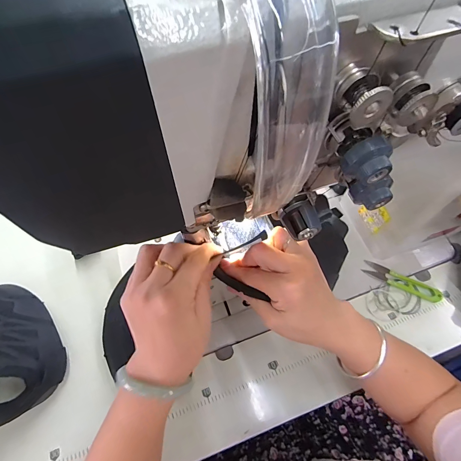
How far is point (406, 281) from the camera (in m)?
0.477
